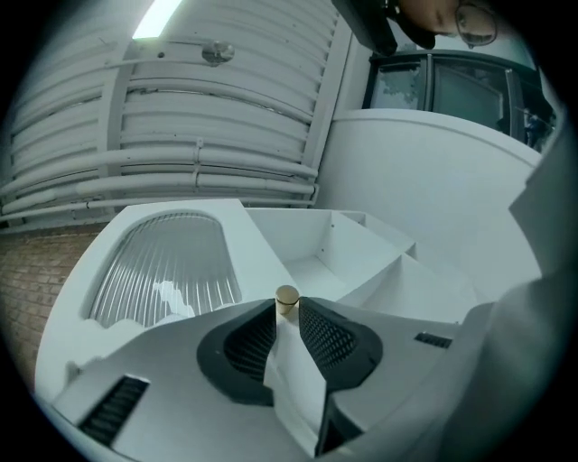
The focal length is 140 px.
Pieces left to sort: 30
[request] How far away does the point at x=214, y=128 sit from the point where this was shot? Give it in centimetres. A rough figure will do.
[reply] 92 centimeters
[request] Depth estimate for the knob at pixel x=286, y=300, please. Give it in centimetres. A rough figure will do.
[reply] 11 centimeters
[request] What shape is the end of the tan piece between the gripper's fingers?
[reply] Round, like a short cylinder
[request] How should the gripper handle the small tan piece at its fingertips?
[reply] Close the fingers gently and evenly around its sides so it doesn't slip out.
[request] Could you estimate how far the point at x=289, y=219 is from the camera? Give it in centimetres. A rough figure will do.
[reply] 48 centimeters
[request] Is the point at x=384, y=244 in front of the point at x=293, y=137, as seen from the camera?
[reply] yes
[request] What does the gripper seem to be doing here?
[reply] It seems to be gripping or reaching for a small round tan piece near a white tray with compartments.
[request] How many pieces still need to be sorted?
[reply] There are 30 pieces left to sort.
